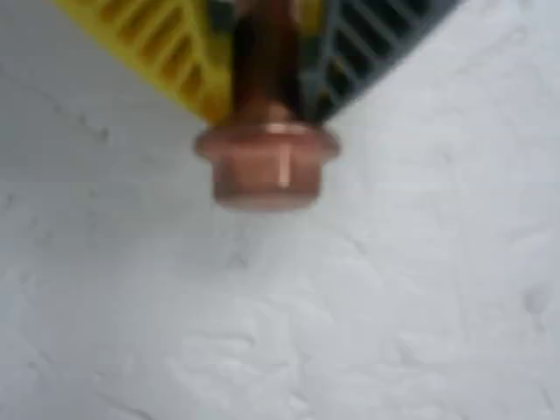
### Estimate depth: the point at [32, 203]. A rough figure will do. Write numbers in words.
One hundred fifty-two millimetres.

